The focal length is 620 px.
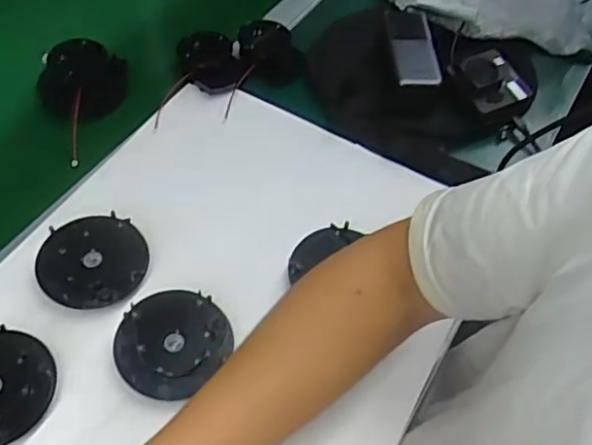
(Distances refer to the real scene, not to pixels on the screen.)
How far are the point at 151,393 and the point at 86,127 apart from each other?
1.085 ft

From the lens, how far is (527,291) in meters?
0.38

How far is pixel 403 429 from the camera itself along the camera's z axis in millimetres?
509

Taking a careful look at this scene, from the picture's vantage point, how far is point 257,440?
41.2 centimetres

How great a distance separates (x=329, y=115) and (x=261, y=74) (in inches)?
3.75

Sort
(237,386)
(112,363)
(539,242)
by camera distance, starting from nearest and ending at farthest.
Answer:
(539,242)
(237,386)
(112,363)

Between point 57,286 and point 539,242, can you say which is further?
point 57,286

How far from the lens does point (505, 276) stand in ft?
1.24

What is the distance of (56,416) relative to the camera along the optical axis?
477mm

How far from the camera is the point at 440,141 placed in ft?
2.28

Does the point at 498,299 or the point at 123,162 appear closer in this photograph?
the point at 498,299

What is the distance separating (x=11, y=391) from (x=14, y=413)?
0.02 m

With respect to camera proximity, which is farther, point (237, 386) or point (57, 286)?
point (57, 286)

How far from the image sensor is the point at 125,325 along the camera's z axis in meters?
0.52

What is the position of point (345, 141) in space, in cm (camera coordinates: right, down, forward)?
(5.6, -9.0, 69.4)

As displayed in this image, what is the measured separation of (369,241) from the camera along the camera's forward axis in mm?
468

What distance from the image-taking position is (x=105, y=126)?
27.60 inches

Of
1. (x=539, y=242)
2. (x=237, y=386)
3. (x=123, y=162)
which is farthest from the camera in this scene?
(x=123, y=162)

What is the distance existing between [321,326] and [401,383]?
131 millimetres

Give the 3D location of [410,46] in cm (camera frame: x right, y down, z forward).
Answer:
(13.0, -20.1, 71.3)

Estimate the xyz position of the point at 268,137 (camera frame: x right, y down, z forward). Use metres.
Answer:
(-0.031, -0.096, 0.704)

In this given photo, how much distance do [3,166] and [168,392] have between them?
1.104 ft

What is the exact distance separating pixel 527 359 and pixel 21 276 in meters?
0.41
